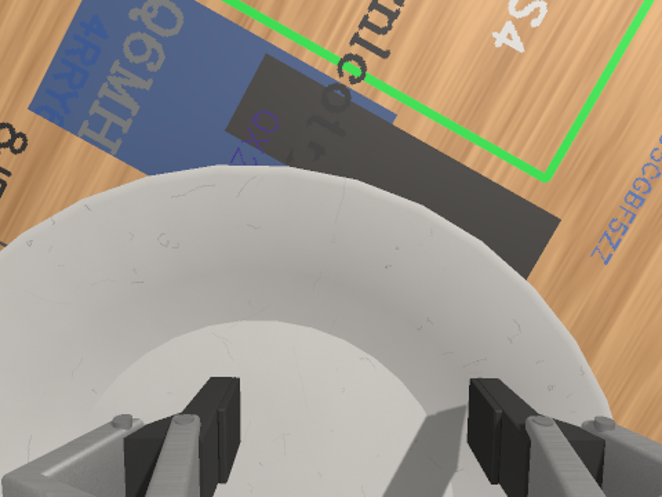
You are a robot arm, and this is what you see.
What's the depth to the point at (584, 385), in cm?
14.9 cm.
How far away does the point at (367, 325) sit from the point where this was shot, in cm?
16.4 cm.
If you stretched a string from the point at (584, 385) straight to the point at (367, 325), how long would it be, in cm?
6.9 cm.
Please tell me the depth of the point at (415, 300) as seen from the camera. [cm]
15.7 cm.
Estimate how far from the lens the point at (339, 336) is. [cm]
16.7 cm.
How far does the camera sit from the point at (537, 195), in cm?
16.9 cm.
